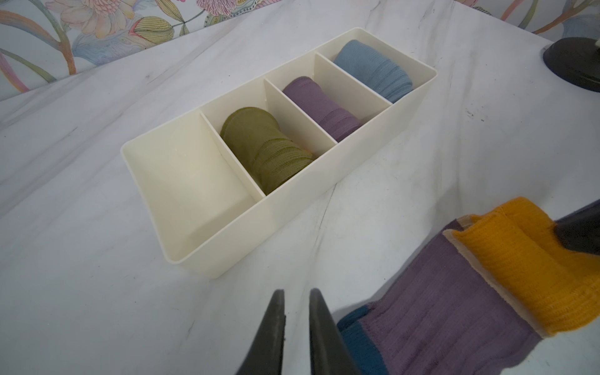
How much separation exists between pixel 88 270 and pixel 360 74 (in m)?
0.327

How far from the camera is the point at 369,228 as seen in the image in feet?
0.689

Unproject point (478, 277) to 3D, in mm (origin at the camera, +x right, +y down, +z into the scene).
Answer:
(158, 78, 183)

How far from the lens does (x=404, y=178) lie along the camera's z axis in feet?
0.779

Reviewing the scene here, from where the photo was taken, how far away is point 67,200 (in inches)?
9.09

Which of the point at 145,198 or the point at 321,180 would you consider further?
the point at 321,180

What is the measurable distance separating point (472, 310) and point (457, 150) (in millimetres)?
167

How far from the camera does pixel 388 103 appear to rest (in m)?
0.200

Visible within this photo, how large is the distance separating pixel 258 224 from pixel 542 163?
330 mm

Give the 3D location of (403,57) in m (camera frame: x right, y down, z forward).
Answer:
(0.119, -0.130, 0.235)

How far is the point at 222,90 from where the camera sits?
318mm

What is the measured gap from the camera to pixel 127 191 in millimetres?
235

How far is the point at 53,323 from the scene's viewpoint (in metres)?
0.175

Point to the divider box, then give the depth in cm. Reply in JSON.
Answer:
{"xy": [276, 211], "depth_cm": 17.5}

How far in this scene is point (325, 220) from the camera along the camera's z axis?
0.214 meters

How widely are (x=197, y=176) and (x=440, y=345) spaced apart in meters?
0.264

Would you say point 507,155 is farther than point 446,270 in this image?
Yes

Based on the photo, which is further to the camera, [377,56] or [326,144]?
[377,56]
